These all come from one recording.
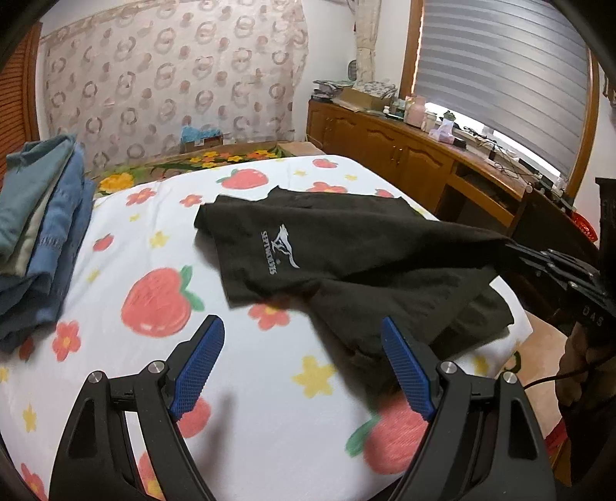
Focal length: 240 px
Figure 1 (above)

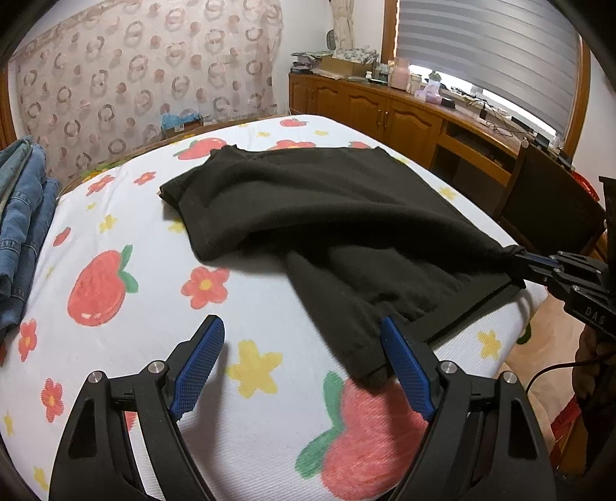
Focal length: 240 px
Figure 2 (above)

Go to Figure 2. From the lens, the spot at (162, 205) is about 223mm away.
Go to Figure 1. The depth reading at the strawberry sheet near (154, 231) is 263mm.
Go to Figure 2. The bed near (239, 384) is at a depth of 117mm.
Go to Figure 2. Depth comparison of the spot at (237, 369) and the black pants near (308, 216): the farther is the black pants near (308, 216).
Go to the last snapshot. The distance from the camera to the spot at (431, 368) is 69mm.
